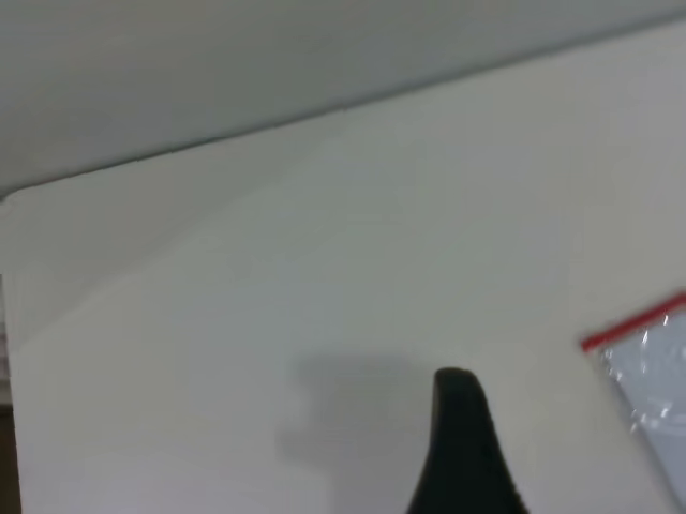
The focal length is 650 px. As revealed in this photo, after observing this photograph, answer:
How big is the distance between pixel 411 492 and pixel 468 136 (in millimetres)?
342

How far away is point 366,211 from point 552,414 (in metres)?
0.26

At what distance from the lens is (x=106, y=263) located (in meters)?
0.65

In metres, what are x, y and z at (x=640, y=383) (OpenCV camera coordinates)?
(0.257, 0.106, 0.588)

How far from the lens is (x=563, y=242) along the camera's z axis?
0.62 m

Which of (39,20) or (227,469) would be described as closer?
(39,20)

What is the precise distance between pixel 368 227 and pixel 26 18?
1.088 ft

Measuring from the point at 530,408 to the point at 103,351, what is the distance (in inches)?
15.85

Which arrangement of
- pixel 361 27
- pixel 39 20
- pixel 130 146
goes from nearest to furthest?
pixel 39 20 → pixel 361 27 → pixel 130 146

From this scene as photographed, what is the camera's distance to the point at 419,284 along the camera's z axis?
0.62 meters

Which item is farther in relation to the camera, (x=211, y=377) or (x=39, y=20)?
(x=211, y=377)

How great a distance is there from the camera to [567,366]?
0.60 meters

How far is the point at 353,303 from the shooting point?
0.62 meters

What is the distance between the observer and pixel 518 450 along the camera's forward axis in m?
0.58

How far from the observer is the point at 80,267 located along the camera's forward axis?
2.147 feet

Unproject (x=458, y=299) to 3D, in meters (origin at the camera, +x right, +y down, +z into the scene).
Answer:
(0.102, 0.032, 0.618)

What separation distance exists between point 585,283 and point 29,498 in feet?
1.80

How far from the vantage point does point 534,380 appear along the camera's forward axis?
1.957ft

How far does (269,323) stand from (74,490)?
0.23 meters

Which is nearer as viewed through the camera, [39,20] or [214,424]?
[39,20]

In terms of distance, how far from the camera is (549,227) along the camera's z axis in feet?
2.05

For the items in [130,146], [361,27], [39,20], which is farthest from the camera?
[130,146]

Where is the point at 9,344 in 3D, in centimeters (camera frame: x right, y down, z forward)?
(-33.1, 7.7, 64.3)
